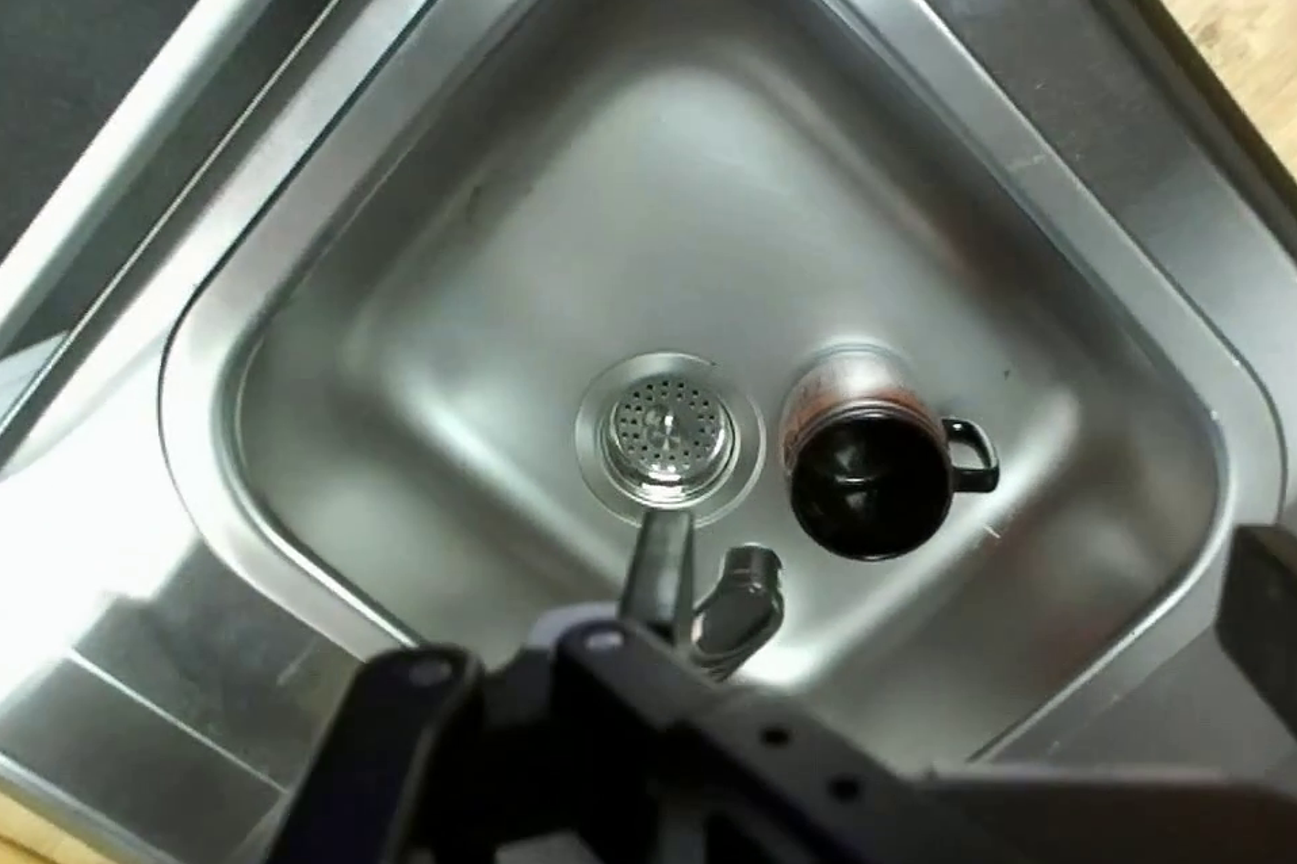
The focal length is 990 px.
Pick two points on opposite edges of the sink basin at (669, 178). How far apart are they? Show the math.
Physical span ~ 47.0 cm
Edges: (250, 232), (1277, 448)
Span in pixels = sqrt((1277 - 250)**2 + (448 - 232)**2) = 1049 px
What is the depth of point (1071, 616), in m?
0.594
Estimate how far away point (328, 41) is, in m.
0.388
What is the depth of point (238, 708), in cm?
48.4
